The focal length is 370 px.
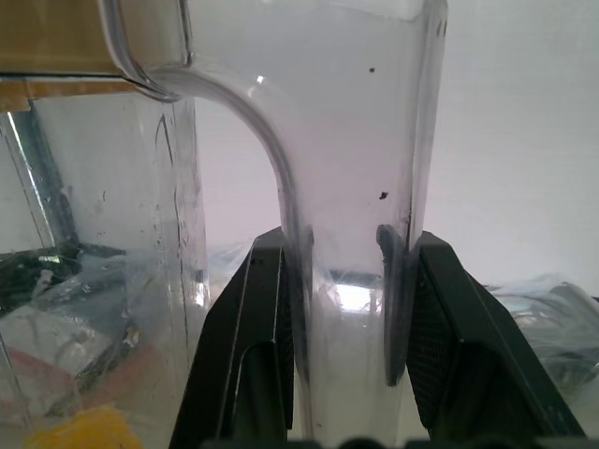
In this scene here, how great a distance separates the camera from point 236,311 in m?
0.065

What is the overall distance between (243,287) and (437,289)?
0.036 m

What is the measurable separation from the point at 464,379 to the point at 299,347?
36 millimetres

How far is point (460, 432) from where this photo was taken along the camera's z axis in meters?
0.064

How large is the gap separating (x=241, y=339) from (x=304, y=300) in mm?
22

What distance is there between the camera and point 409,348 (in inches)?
3.10

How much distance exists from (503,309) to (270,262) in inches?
1.73

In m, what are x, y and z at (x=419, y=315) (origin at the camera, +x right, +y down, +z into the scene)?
(0.024, 0.018, 0.073)

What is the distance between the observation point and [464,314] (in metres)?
0.062

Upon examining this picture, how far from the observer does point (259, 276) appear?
7.1 cm

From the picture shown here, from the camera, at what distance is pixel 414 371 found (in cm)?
7.6

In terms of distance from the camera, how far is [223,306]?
0.066m

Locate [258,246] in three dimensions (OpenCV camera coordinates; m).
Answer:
(-0.008, 0.005, 0.080)

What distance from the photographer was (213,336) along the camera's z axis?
2.44 inches

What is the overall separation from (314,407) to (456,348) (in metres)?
0.043

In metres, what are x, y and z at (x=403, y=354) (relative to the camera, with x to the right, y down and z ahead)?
(0.024, 0.029, 0.081)

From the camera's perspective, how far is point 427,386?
7.0 centimetres
